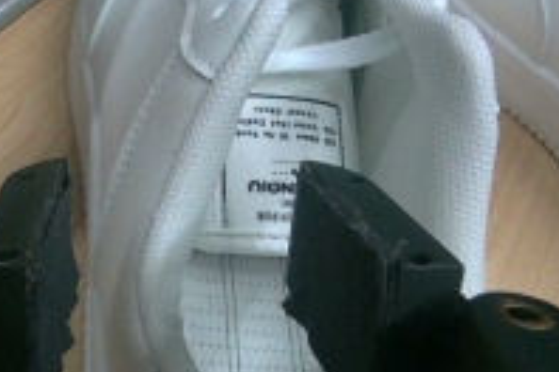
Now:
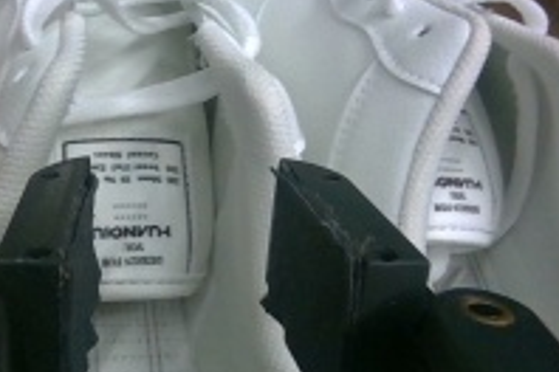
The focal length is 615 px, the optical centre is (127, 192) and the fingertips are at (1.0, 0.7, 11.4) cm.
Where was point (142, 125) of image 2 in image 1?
[301, 84]
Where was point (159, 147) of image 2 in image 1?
[317, 108]
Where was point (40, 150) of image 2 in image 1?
[242, 92]
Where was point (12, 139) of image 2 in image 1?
[216, 74]
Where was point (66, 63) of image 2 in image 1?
[273, 6]
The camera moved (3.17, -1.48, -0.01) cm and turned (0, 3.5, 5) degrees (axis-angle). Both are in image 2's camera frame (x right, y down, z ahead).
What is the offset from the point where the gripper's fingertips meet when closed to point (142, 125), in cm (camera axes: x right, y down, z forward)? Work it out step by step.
Same point in image 1: (301, 84)
Lens distortion: small
With the camera's turn undone = (301, 84) rotated by (0, -3.5, -5) degrees = (251, 73)
Disparity in x = 251 - 142 = 109 px
Pixels from centre = 251 - 127 = 124 px
Depth = (focal length * move right - pixels from centre * move ahead) / disparity = (615 * 3.17 - 124 * (-0.01)) / 109 = (1949.55 - (-1.24)) / 109 = 1950.79 / 109 = 17.9 cm
Right of the camera = (x - centre x) * depth / focal length = (142 - 127) * 17.9 / 615 = 0.4 cm
Down from the camera = (y - centre y) * depth / focal length = (125 - 192) * 17.9 / 615 = -2.0 cm
From the fingertips = (right, down, depth) - fingertips = (0.4, -2.0, 17.9) - (1.0, 0.7, 11.4) = (-0.6, -2.7, 6.5) cm
Would the fingertips close on that exact spot? no
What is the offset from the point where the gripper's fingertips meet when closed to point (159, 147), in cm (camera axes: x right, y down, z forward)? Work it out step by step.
Same point in image 1: (317, 108)
Lens distortion: small
With the camera's turn undone = (317, 108) rotated by (0, -3.5, -5) degrees = (269, 95)
Disparity in x = 269 - 159 = 110 px
Pixels from centre = 269 - 127 = 142 px
Depth = (focal length * move right - pixels from centre * move ahead) / disparity = (615 * 3.17 - 142 * (-0.01)) / 110 = (1949.55 - (-1.42)) / 110 = 1950.97 / 110 = 17.7 cm
Right of the camera = (x - centre x) * depth / focal length = (159 - 127) * 17.7 / 615 = 0.9 cm
Down from the camera = (y - centre y) * depth / focal length = (147 - 192) * 17.7 / 615 = -1.3 cm
From the fingertips = (right, down, depth) - fingertips = (0.9, -1.3, 17.7) - (1.0, 0.7, 11.4) = (-0.1, -2.0, 6.3) cm
Would the fingertips close on that exact spot? no
